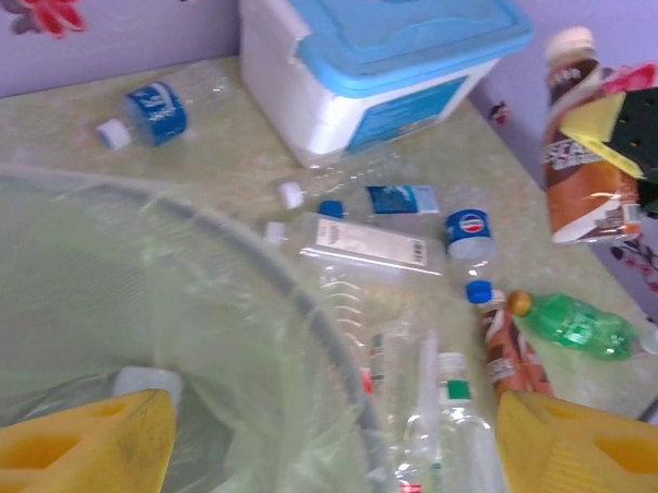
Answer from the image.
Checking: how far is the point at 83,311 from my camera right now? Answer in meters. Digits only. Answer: 0.251
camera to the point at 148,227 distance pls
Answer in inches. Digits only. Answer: 7.2
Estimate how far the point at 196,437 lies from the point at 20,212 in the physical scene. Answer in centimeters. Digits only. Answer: 28.2
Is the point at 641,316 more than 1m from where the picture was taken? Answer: Nope
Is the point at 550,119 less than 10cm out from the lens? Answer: Nope
